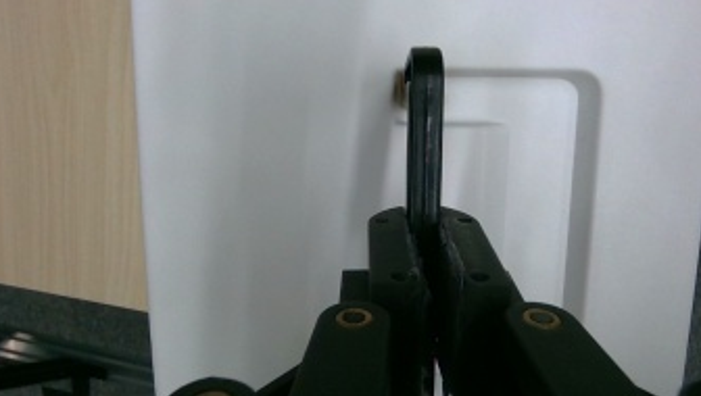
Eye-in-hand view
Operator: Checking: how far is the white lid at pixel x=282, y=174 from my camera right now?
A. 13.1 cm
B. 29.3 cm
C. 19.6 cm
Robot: A. 13.1 cm
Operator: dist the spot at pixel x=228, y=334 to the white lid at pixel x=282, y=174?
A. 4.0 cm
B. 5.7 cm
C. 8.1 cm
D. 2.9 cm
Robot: B. 5.7 cm
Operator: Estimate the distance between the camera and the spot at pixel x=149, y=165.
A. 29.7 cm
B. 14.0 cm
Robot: B. 14.0 cm
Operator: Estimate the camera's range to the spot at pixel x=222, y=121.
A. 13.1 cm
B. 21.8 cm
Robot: A. 13.1 cm
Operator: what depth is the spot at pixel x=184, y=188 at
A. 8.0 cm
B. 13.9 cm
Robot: B. 13.9 cm
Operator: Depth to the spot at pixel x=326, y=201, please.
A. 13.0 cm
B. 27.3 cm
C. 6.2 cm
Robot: A. 13.0 cm
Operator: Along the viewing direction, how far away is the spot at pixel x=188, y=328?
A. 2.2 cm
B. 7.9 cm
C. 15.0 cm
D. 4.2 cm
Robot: C. 15.0 cm
